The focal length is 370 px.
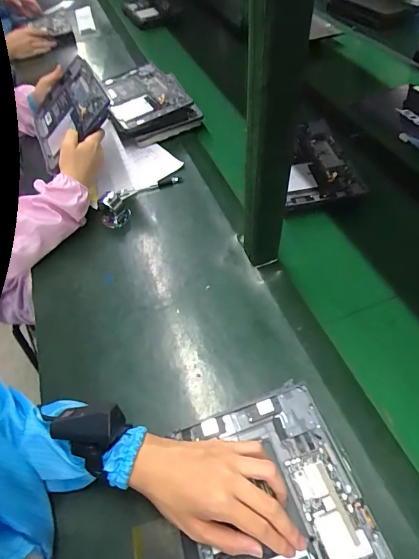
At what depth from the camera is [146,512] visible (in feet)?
1.345

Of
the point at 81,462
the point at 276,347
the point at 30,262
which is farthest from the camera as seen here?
the point at 30,262

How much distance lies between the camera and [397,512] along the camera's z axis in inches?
15.16

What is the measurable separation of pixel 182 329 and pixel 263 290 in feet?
0.446

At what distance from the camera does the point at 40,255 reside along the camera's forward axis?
0.668 m

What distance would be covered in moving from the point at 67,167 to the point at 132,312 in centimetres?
32.0

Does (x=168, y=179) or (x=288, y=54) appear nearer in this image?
(x=168, y=179)

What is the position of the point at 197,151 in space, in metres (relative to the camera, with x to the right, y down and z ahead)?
(-0.028, -0.287, 0.829)

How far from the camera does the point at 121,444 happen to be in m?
0.377

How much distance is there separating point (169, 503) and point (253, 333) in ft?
0.825

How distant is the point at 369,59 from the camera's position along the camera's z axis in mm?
1104

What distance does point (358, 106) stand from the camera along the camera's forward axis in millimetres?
907

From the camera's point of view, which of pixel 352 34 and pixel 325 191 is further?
pixel 352 34

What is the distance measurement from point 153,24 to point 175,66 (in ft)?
1.820

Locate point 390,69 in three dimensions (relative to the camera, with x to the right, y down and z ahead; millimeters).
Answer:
(530, -616, 1086)

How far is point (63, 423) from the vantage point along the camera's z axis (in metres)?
0.375

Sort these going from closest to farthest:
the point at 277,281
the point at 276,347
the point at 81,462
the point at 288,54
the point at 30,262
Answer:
1. the point at 81,462
2. the point at 276,347
3. the point at 277,281
4. the point at 30,262
5. the point at 288,54

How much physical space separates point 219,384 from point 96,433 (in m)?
0.180

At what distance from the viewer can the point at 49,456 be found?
0.388 metres

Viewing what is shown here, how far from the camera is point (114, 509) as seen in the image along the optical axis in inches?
16.44

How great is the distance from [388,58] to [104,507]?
1.286 metres

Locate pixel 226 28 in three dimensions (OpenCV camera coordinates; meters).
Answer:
(0.068, -1.013, 1.500)
